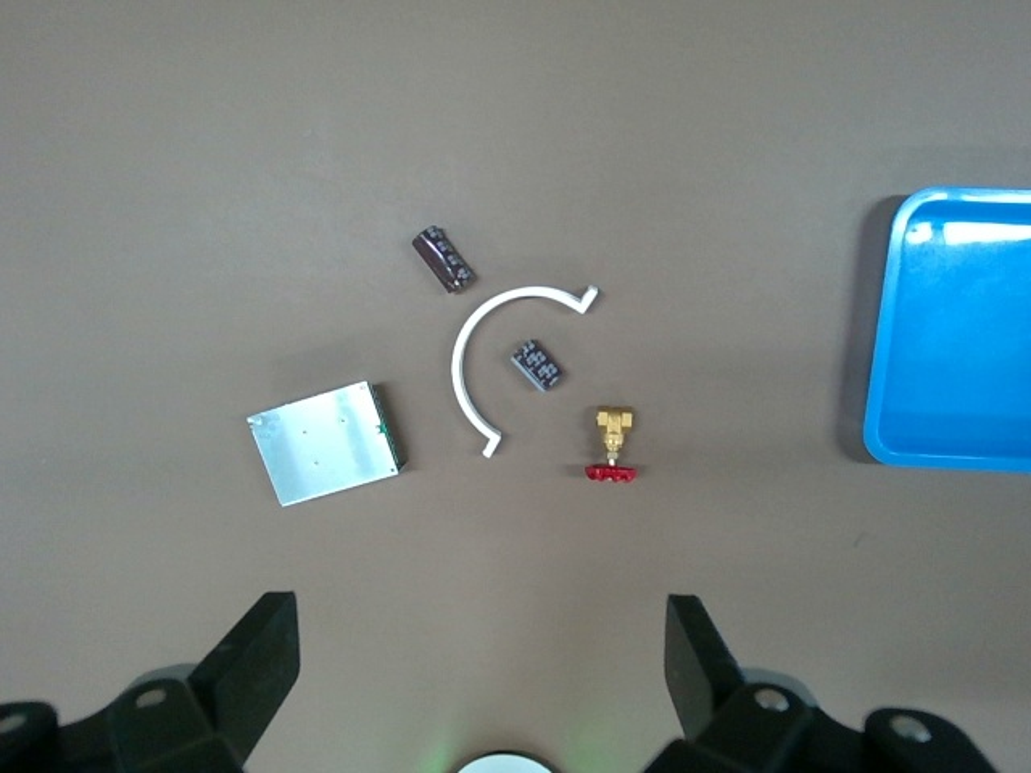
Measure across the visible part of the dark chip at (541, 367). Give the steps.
Physical size ≈ 5.0 cm
Edges: (520, 347), (556, 382)
Apparent size = sqrt((556 - 520)^2 + (382 - 347)^2) = 50 px
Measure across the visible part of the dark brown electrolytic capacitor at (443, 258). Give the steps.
Physical size ≈ 6.4 cm
Edges: (424, 232), (463, 287)
Apparent size = sqrt((463 - 424)^2 + (287 - 232)^2) = 67 px
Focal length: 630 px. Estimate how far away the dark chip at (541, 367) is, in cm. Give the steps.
Distance = focal length * physical size / apparent size = 630 * 5.0 / 50 = 63.0 cm
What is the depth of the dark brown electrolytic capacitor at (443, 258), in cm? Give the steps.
Distance = focal length * physical size / apparent size = 630 * 6.4 / 67 = 60.2 cm
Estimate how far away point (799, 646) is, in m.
0.679
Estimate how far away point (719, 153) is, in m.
0.593
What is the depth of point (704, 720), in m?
0.116
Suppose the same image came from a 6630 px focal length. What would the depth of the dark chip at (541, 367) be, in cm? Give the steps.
Distance = focal length * physical size / apparent size = 6630 * 5.0 / 50 = 663.0 cm
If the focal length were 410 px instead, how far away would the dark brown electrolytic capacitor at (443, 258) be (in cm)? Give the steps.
Distance = focal length * physical size / apparent size = 410 * 6.4 / 67 = 39.2 cm
